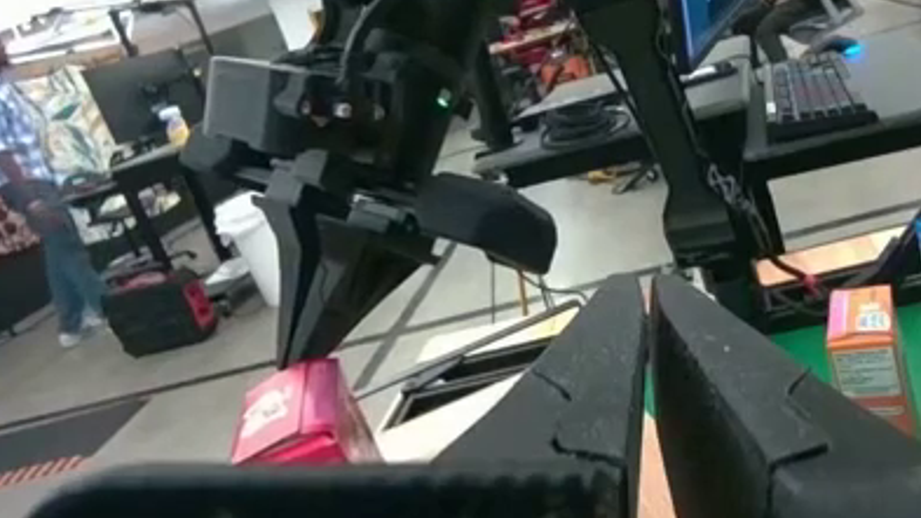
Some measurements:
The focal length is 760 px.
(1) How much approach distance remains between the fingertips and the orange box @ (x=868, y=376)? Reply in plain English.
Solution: Projected onto the approach axis, the distance from the fingertips to the orange box @ (x=868, y=376) comes to 0.316 m.
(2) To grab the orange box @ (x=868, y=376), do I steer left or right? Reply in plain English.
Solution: To bring the tool in line with the orange box @ (x=868, y=376), nudge it right.
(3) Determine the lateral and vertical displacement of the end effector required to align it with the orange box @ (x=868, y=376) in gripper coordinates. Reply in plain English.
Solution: Aligning the claw with the orange box @ (x=868, y=376) in the gripper's own frame takes 0.176 m to the right and 0.232 m down.
